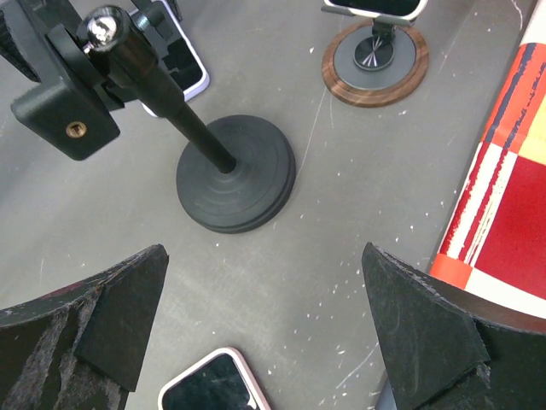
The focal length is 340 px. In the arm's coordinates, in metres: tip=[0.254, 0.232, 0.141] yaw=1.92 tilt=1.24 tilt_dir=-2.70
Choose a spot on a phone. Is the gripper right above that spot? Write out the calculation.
Phone: at (220, 382)
Where the gripper would land: (307, 287)
Error right in the image ≈ -0.067 m
Error up in the image ≈ -0.069 m
Image right, in the arm's axes = (cos(yaw), sin(yaw)) = (cos(1.92), sin(1.92)) = (-0.342, 0.940)
Image up, in the arm's axes = (-sin(yaw), cos(yaw)) = (-0.940, -0.342)
Move = error right * image right + error up * image up = -0.067 * (-0.342, 0.940) + (-0.069) * (-0.940, -0.342) = (0.088, -0.039) m
Target = tip + move = (0.254, 0.232) + (0.088, -0.039) = (0.342, 0.193) m
Length of the move = sqrt(0.088^2 + (-0.039)^2) = 0.096 m
Lined up (within 0.02 m)? 0.096 >= 0.02, so no
